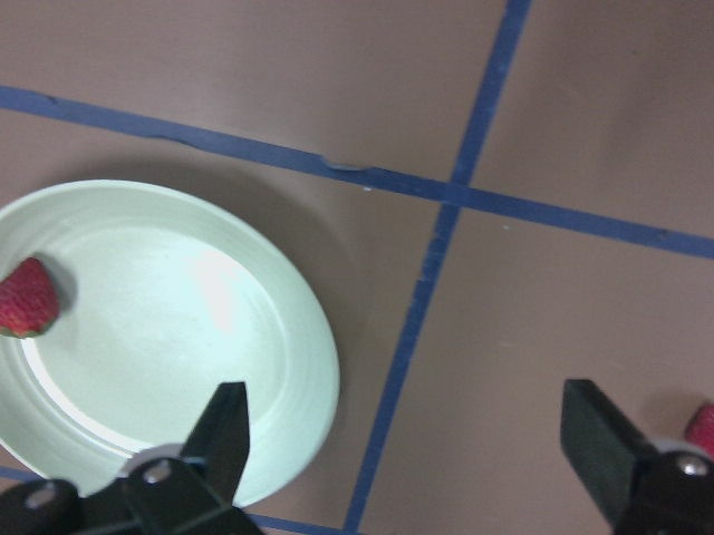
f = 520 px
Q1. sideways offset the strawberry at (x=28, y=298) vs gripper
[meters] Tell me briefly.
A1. Probably 0.172 meters to the left.

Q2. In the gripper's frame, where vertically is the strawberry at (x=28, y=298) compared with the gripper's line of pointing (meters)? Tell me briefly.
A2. About 0.005 meters up.

